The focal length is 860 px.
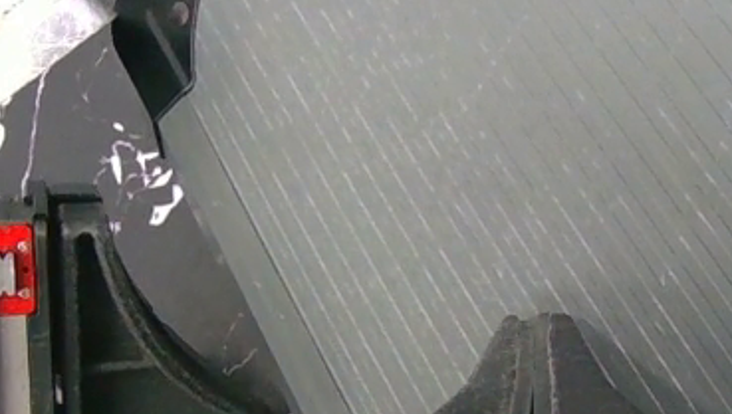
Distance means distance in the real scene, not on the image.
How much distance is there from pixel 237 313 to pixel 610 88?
0.220 metres

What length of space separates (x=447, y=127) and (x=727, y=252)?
56mm

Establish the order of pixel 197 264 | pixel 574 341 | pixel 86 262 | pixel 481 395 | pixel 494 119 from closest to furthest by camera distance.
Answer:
pixel 481 395
pixel 574 341
pixel 494 119
pixel 86 262
pixel 197 264

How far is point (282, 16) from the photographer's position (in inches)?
7.31

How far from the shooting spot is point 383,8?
16.9 centimetres

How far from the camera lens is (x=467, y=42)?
0.158 meters

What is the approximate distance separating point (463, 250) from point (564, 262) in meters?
0.020

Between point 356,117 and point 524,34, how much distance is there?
1.50 inches

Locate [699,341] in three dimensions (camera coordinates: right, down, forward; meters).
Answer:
(0.052, 0.021, 0.128)

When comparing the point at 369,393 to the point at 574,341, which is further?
the point at 369,393

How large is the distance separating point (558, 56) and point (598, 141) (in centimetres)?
1.7

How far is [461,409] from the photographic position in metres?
0.098

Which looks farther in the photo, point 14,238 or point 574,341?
point 14,238

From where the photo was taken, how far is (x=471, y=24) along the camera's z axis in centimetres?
15.7

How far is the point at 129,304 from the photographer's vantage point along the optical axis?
0.719ft

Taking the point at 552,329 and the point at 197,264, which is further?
the point at 197,264

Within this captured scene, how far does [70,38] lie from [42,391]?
0.076 metres

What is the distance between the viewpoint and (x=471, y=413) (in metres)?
0.097

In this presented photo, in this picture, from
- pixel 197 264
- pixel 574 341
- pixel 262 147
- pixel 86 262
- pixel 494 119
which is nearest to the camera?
pixel 574 341

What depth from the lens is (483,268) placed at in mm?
152

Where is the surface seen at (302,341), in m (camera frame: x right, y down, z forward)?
(-0.012, 0.027, 0.175)

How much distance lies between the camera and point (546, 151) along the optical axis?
0.146m

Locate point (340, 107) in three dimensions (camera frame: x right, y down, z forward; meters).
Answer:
(-0.004, -0.019, 0.174)
